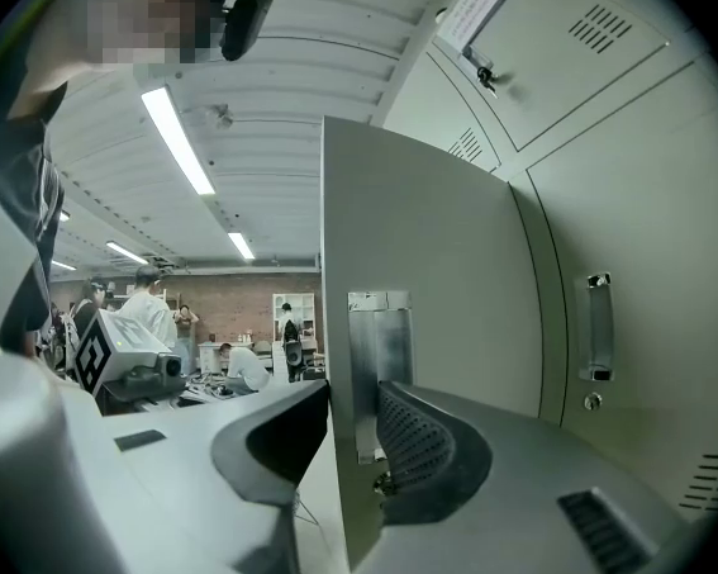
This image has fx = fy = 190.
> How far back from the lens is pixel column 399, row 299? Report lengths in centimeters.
11.9
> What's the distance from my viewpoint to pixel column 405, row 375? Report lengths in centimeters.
11.4
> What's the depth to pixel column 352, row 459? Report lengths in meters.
0.099
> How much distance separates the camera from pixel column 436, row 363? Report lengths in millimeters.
122
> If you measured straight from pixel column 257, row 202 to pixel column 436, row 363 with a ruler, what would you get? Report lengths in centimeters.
305.3
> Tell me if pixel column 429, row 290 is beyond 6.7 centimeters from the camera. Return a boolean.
true
